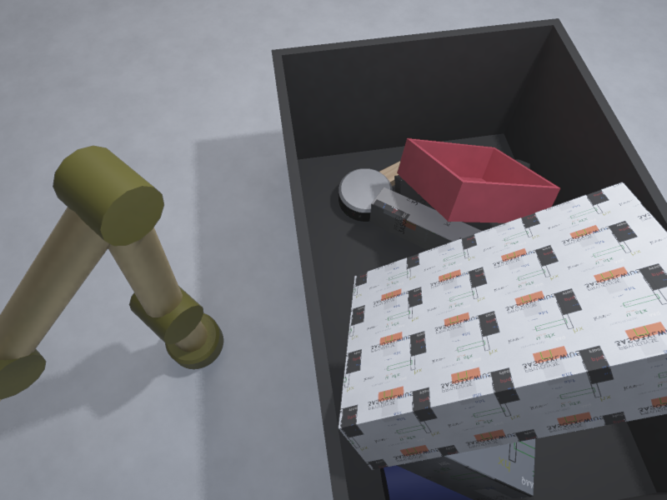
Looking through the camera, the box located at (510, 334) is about 357 millimetres away.
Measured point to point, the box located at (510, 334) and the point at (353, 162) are 510 millimetres apart.
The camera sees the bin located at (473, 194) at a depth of 555 millimetres.
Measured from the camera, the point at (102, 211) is 339 millimetres away.
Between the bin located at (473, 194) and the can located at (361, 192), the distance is 221 millimetres.
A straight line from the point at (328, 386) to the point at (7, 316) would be 295 millimetres long.
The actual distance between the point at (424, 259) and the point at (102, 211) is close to 301 millimetres.
